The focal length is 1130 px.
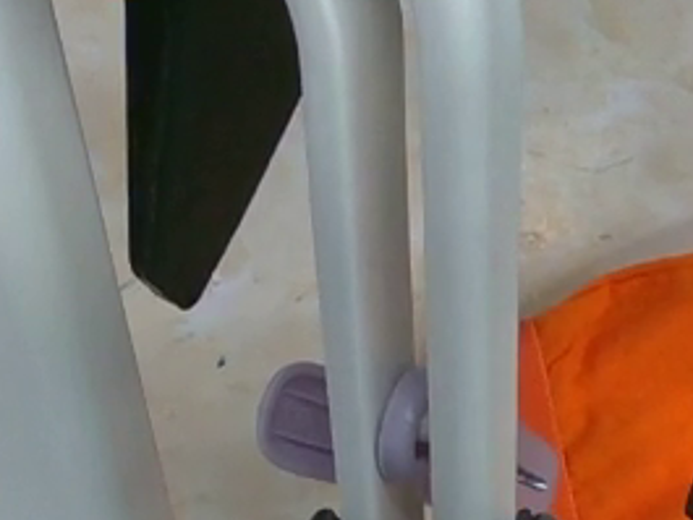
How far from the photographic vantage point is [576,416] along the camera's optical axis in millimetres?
309

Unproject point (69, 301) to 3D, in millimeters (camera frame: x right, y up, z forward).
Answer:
(-32, -5, 136)

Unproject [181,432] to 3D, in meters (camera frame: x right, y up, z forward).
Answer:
(-0.048, -0.052, 0.338)

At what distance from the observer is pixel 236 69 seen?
15.7cm

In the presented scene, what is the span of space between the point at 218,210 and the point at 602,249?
0.182m

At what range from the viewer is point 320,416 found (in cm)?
15.2

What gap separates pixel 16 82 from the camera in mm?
129

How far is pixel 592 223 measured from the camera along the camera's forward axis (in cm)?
32.6

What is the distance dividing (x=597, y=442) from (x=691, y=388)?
1.17 inches

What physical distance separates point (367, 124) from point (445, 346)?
0.073 ft

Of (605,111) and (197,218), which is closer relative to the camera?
(197,218)

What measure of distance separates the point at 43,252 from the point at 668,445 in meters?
0.212

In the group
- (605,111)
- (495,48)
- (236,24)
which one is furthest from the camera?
(605,111)

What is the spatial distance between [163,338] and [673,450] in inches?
6.05

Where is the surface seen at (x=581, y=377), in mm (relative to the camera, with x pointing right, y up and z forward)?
(66, -33, 311)

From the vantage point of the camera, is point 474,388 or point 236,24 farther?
point 236,24

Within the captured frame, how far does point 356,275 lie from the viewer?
0.376 feet

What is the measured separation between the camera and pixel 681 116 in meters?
0.328

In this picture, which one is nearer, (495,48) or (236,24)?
(495,48)

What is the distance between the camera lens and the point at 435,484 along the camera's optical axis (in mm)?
117

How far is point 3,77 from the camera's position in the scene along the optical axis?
0.128m

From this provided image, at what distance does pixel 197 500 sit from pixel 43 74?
22.1cm

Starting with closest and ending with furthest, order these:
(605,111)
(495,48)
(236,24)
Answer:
1. (495,48)
2. (236,24)
3. (605,111)
